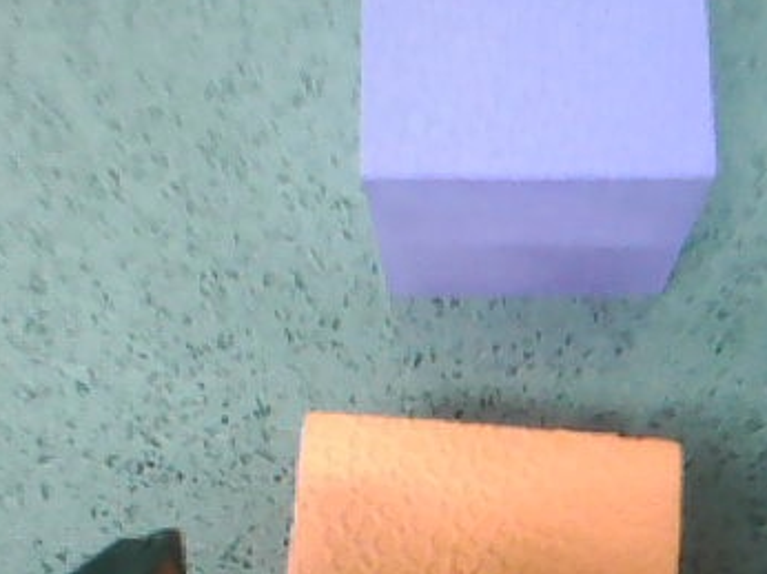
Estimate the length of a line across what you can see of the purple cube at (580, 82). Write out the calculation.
Real size ≈ 6.0 cm
Edge pixels: (362, 82), (710, 82)
Apparent size = 710 - 362 = 348 px
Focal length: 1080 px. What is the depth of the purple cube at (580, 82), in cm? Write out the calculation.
Depth = focal length * real size / apparent size = 1080 * 6.0 / 348 = 18.6 cm
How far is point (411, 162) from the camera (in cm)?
18.3
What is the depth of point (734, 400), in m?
0.235
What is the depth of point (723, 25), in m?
0.260
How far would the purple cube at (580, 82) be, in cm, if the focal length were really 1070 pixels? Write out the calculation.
Depth = focal length * real size / apparent size = 1070 * 6.0 / 348 = 18.4 cm
